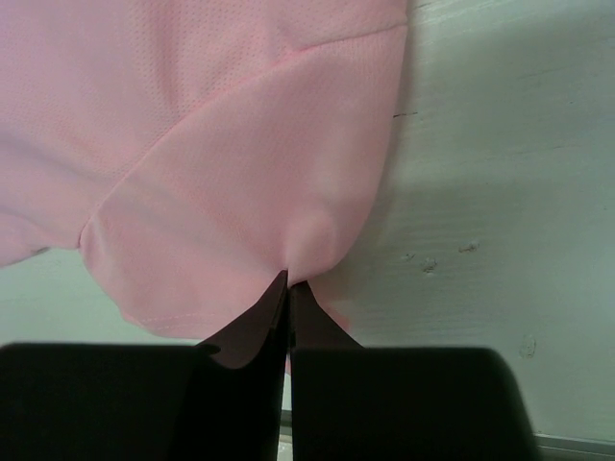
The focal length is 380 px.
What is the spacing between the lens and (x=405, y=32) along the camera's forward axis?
0.10 meters

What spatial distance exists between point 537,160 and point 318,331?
3.09 inches

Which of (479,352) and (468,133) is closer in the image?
(479,352)

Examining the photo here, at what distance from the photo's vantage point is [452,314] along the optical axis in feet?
0.47

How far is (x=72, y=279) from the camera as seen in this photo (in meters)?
0.21

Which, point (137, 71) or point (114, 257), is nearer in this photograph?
point (137, 71)

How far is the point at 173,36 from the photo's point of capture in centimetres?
11.2

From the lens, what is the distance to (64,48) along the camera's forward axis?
0.413 ft

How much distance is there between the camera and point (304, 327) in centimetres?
8.9

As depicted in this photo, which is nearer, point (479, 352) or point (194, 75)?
point (479, 352)

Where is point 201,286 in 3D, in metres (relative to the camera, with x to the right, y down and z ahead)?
(-0.050, 0.024, 0.177)

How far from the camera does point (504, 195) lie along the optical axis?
4.47 inches

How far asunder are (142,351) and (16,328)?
0.31 m

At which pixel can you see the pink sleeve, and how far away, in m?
[240, 221], 0.143 m

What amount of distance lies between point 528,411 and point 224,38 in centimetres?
18.9

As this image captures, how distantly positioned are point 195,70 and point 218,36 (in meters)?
0.01

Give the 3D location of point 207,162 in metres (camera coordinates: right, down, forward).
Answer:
(-0.035, -0.026, 0.132)

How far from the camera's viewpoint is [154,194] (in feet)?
0.48
